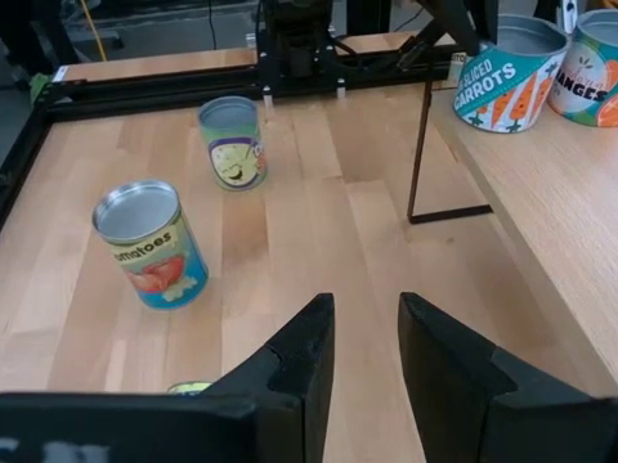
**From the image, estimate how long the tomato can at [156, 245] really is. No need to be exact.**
The true length of the tomato can at [156, 245], not its pixel size, is 12 centimeters.

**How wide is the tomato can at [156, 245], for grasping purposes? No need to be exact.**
For the tomato can at [156, 245], the width is 6 centimeters.

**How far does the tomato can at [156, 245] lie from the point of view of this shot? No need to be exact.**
Looking through the camera, the tomato can at [156, 245] is about 33 centimeters away.

